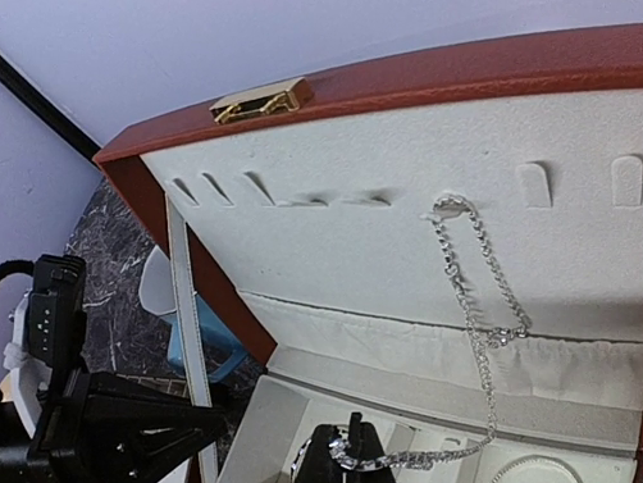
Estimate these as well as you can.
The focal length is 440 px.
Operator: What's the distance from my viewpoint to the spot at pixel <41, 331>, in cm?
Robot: approximately 17.7 cm
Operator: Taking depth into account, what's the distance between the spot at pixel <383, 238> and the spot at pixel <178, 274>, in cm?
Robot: approximately 11.4 cm
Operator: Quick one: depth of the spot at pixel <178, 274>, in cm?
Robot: approximately 21.6 cm
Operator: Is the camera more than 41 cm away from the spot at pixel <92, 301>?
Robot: yes
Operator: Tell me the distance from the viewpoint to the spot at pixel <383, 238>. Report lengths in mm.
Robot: approximately 156 mm
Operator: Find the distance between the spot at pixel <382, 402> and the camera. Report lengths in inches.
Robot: approximately 9.0 in
